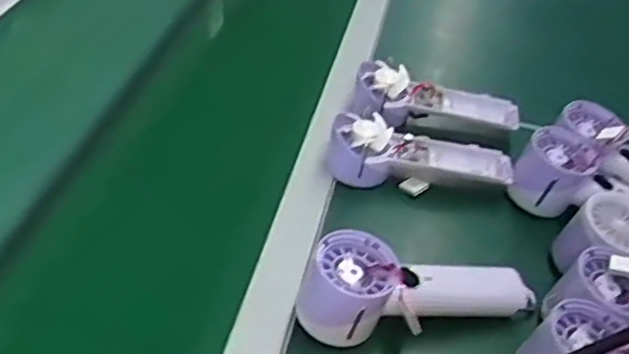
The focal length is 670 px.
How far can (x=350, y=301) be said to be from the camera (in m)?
0.466

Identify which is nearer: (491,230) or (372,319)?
(372,319)

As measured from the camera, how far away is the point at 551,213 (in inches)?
24.58

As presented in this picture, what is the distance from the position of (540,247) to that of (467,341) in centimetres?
15.6

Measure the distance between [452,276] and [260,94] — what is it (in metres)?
0.271

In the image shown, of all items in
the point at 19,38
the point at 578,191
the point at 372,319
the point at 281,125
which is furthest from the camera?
the point at 19,38

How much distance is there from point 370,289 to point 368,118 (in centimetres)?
20.9

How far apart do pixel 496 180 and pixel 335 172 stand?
5.97 inches

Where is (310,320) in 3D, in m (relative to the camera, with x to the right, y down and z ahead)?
(-0.003, 0.106, 0.492)

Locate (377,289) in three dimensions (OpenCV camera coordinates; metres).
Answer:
(0.045, 0.081, 0.479)

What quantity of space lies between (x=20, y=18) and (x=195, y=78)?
314 mm

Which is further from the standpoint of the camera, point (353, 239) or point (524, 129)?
point (524, 129)

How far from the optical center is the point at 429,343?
0.517 m

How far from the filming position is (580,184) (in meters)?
0.603

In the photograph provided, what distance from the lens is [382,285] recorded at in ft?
1.578

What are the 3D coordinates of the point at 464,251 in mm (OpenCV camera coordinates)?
(146, 72, 648)

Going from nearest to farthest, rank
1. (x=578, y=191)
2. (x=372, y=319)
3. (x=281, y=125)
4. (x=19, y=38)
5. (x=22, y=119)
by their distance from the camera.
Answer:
(x=372, y=319) < (x=578, y=191) < (x=281, y=125) < (x=22, y=119) < (x=19, y=38)

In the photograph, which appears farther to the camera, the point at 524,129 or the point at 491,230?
the point at 524,129

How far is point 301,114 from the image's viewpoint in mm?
655

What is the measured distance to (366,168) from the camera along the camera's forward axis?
2.033ft

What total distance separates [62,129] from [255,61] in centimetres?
24.4

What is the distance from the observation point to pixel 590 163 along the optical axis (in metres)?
0.620

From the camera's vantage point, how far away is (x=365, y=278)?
0.479m
